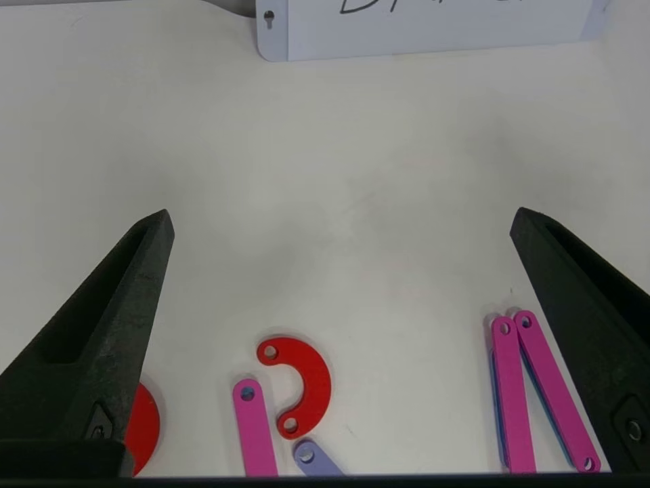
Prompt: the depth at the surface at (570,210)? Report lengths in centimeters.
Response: Depth: 39.1 cm.

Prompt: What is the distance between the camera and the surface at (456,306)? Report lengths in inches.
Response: Close to 13.7 in.

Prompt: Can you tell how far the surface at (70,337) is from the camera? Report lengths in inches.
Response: I'd estimate 3.2 in.

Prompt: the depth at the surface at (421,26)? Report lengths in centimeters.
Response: Roughly 38.5 cm from the viewpoint.

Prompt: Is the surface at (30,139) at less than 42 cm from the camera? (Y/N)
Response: Y

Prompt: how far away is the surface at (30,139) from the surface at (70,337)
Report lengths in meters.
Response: Estimated: 0.302 m.

